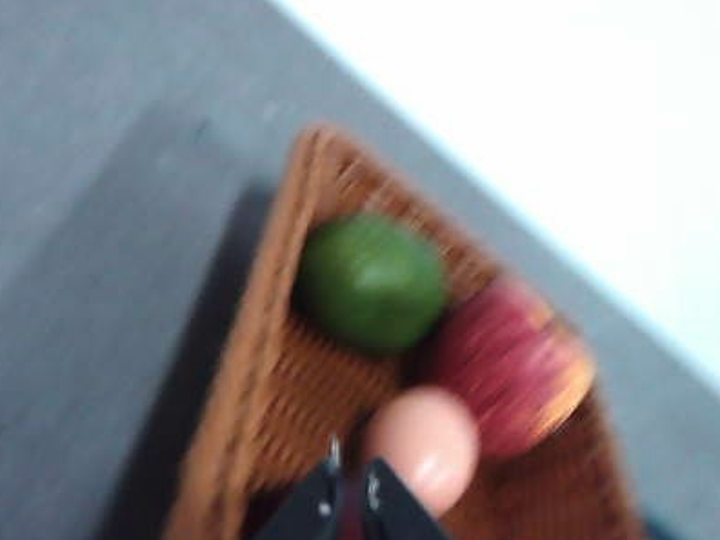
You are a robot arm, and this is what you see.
Prompt: how far is the spot at (x=586, y=437) from the spot at (x=315, y=344) in real life
Response: 0.135 metres

Prompt: What's the camera's distance to the spot at (x=586, y=437)?
Response: 0.382 metres

Prompt: At what distance from the camera does the egg seen at (x=420, y=450) appear?
Response: 0.292 metres

Prompt: how far away is the spot at (x=80, y=233) from the camera in this shot
Response: 0.313 metres

Prompt: How far away does the spot at (x=397, y=182) sit from the point where this was shot?
Response: 0.409 metres

Prompt: Could you figure out which of the spot at (x=422, y=317) and the spot at (x=697, y=480) is farther away?
Response: the spot at (x=697, y=480)

Prompt: distance from camera to the spot at (x=50, y=119)?
Response: 0.349 metres

